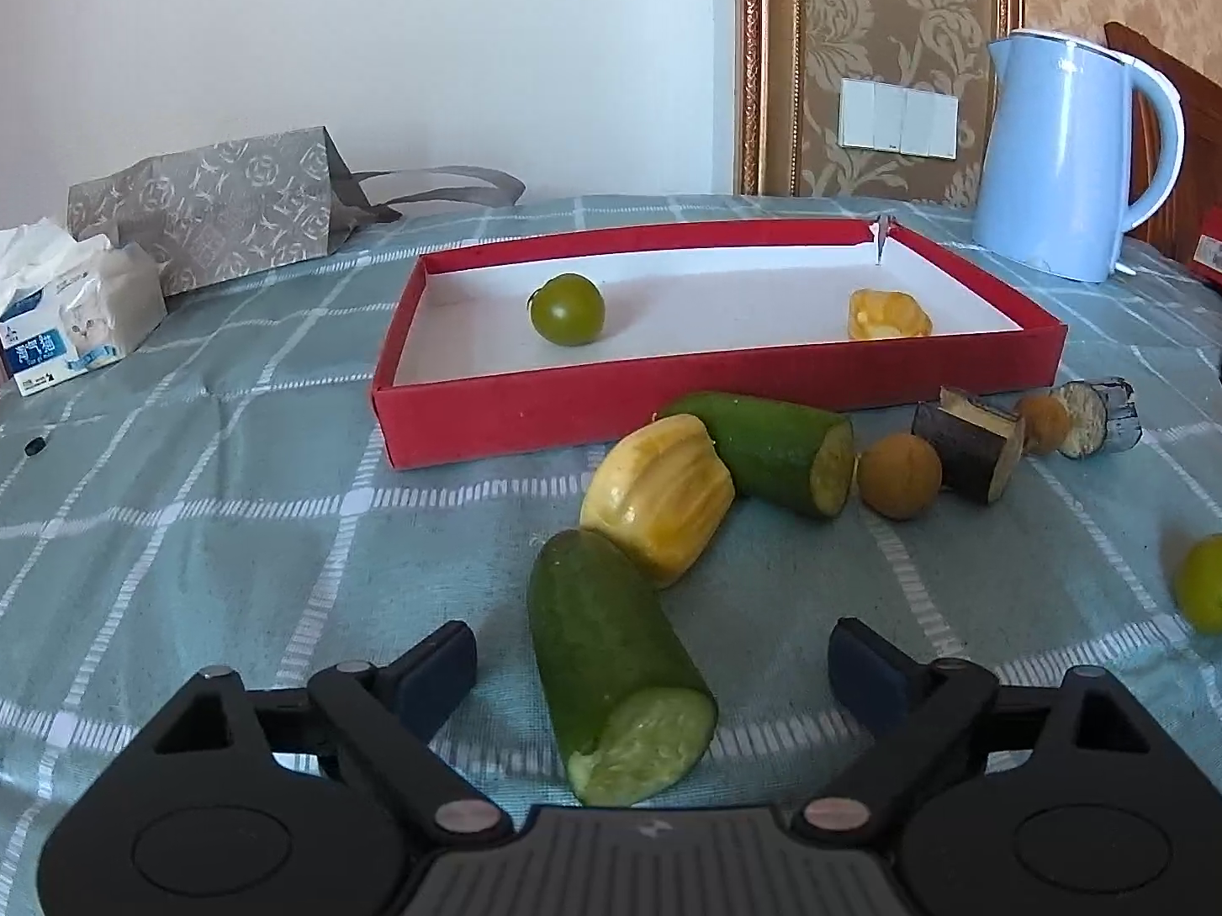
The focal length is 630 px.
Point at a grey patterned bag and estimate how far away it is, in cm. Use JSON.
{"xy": [223, 210], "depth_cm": 41.4}
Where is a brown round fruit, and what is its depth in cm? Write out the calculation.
Position in the image: (901, 468)
Opposite edges: (899, 433), (899, 519)
Span in the image = 519 - 433 = 86 px
True span ≈ 2.8 cm
Depth = focal length * true span / span in the image = 630 * 2.8 / 86 = 20.5 cm
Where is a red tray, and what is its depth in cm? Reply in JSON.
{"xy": [732, 305], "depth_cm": 34.3}
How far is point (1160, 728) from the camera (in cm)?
6.4
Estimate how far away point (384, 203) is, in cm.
57.1
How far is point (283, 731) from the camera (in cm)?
8.3
